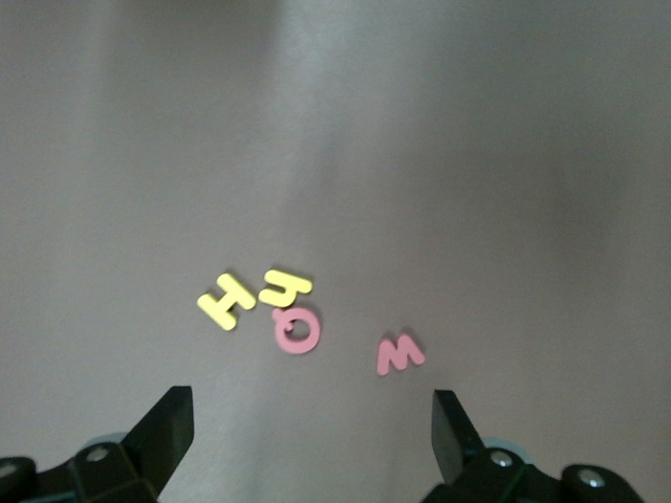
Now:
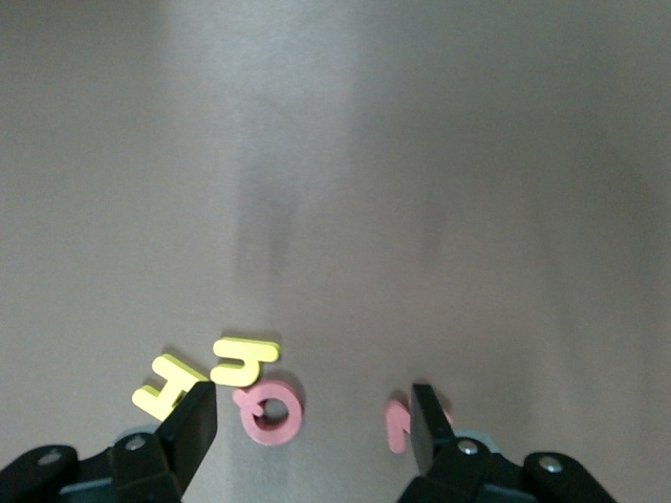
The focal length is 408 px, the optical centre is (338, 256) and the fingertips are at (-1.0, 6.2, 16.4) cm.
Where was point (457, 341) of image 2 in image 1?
[439, 304]
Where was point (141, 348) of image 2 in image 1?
[209, 267]
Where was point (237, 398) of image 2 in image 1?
[274, 315]
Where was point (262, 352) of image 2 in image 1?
[300, 284]
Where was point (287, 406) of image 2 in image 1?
[310, 327]
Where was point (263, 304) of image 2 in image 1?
[304, 253]
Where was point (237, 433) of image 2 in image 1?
[269, 341]
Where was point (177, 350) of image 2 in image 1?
[237, 273]
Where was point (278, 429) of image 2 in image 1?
[300, 342]
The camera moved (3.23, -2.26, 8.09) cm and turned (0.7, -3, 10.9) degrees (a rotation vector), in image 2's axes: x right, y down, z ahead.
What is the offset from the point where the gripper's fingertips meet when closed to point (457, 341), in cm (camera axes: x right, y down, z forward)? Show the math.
Match in image 1: (439, 304)
Lens distortion: small
Without the rotation = (439, 304) rotated by (-0.7, 3, -10.9) degrees = (470, 287)
Shift in y = 287 - 341 = -54 px
Pixels from centre = 287 - 256 = 31 px
Depth = (focal length * move down - pixels from centre * move ahead) / shift = (408 * (-2.26) - 31 * 8.09) / (-54) = (-922.08 - 250.79) / (-54) = -1172.87 / (-54) = 21.7 cm
Right of the camera = (x - centre x) * depth / focal length = (457 - 338) * 21.7 / 408 = 6.3 cm
Down from the camera = (y - centre y) * depth / focal length = (341 - 256) * 21.7 / 408 = 4.5 cm
Offset = (right, down, depth) - fingertips = (6.3, 4.5, 21.7) - (-1.0, 6.2, 16.4) = (7.3, -1.7, 5.3) cm
Would closing now pinch that exact spot? no
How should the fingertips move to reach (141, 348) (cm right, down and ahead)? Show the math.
Match in image 1: (209, 267)
Lens distortion: small
Without the rotation = (209, 267) rotated by (-0.7, 3, -10.9) degrees = (237, 294)
Shift in x = 237 - 141 = 96 px
Pixels from centre = 237 - 338 = -101 px
Depth = (focal length * move right - pixels from centre * move ahead) / shift = (408 * 3.23 - (-101) * 8.09) / 96 = (1317.84 - (-817.09)) / 96 = 2134.93 / 96 = 22.2 cm
Right of the camera: about -10.9 cm
Down from the camera: about 5.1 cm
Offset = (right, down, depth) - fingertips = (-10.9, 5.1, 22.2) - (-1.0, 6.2, 16.4) = (-9.9, -1.1, 5.8) cm
Would closing now pinch that exact spot? no
